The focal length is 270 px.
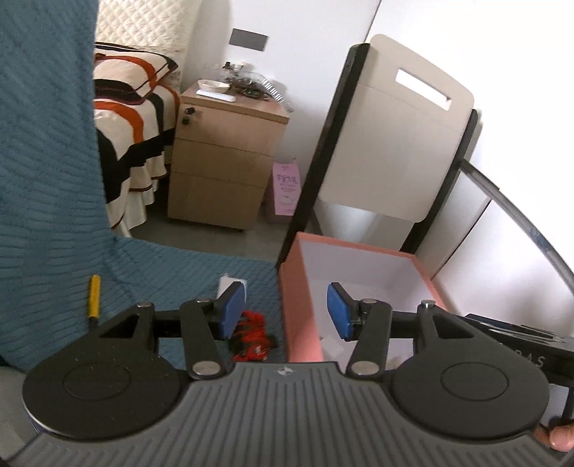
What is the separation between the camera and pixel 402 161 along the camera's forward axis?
0.505 m

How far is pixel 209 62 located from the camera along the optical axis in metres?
1.115

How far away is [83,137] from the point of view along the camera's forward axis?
32.7 centimetres

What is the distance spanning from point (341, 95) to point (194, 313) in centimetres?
42.9

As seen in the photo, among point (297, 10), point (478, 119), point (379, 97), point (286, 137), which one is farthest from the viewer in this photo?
point (286, 137)

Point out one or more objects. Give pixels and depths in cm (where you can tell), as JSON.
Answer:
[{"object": "blue ribbed cloth", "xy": [47, 216]}, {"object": "pink box", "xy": [301, 287], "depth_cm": 43.9}, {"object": "striped bed", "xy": [129, 119], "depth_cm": 64.0}, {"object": "pink carton", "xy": [285, 190], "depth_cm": 138.3}, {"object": "wooden drawer cabinet", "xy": [222, 162], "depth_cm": 102.5}, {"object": "white charger block", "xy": [227, 281]}]

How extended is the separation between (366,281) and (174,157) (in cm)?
83.0

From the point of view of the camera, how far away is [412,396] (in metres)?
0.046

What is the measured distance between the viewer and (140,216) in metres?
0.818

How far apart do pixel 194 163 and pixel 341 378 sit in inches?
41.76

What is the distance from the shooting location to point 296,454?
0.113 feet

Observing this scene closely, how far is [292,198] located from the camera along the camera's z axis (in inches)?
54.53

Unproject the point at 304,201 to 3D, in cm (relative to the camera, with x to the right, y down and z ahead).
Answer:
(3.4, -4.3, 51.4)

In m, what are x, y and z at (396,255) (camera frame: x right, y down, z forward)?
(0.256, 0.075, 0.587)

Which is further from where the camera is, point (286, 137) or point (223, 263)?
point (286, 137)

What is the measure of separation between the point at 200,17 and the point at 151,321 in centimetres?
140.1

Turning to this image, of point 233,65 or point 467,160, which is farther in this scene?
point 233,65

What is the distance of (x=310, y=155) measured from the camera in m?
1.528
